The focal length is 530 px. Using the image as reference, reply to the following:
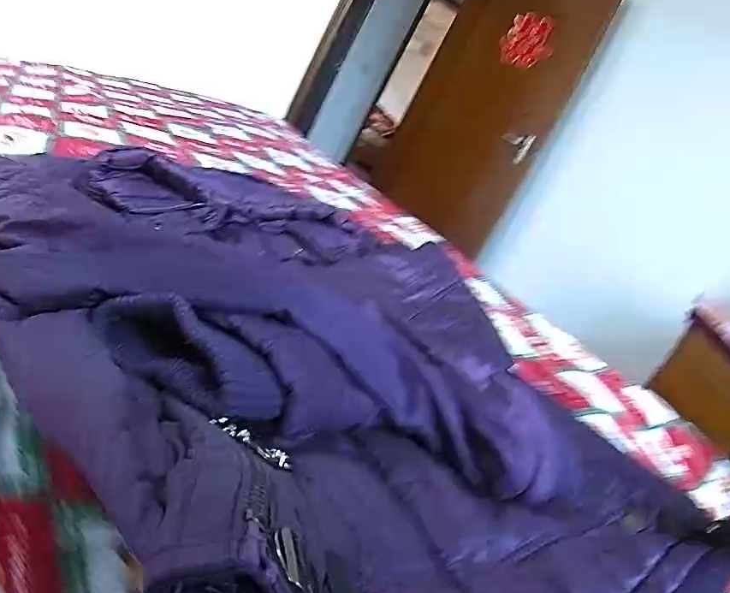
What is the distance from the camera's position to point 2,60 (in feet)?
3.25

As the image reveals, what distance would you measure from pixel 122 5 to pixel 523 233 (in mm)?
2034

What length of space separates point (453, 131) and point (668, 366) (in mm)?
1845

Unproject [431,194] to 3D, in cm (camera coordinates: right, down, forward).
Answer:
(37.4, -56.5, 285.6)

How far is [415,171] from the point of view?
2.99m

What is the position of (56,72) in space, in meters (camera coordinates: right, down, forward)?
(-0.664, -0.577, 1.013)

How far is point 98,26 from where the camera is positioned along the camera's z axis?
1833 mm

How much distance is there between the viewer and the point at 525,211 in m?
2.46

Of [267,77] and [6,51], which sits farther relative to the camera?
[267,77]

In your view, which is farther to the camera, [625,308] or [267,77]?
[267,77]

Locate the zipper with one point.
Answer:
(285, 553)

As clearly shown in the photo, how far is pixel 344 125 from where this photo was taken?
14.923 ft

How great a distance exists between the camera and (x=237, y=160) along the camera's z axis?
2.559ft

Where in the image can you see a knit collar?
(193, 356)

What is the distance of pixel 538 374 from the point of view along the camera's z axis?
1.881 feet

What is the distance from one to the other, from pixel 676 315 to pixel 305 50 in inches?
78.26

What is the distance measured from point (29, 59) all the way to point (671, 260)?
2.23 metres

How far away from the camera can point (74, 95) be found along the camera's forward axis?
79.6cm

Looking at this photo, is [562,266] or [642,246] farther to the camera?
[562,266]

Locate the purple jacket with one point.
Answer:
(339, 390)

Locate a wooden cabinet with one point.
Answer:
(724, 399)

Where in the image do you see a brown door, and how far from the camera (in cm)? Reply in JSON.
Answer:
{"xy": [519, 91], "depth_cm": 245.7}
